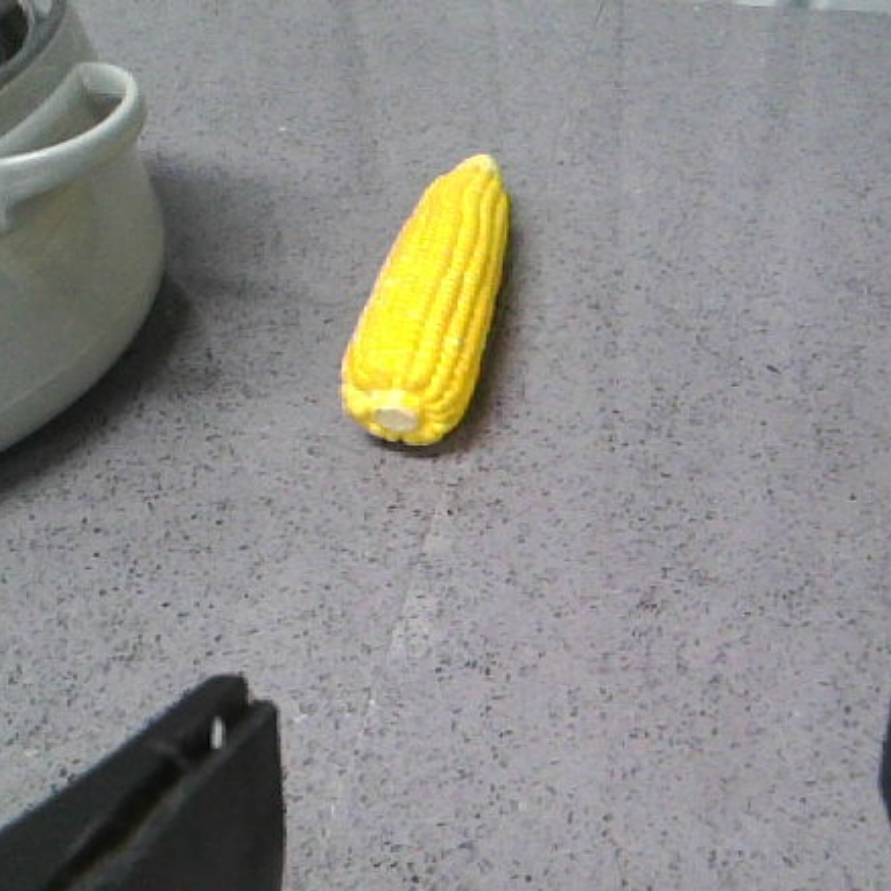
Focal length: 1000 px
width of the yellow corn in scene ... 47 millimeters
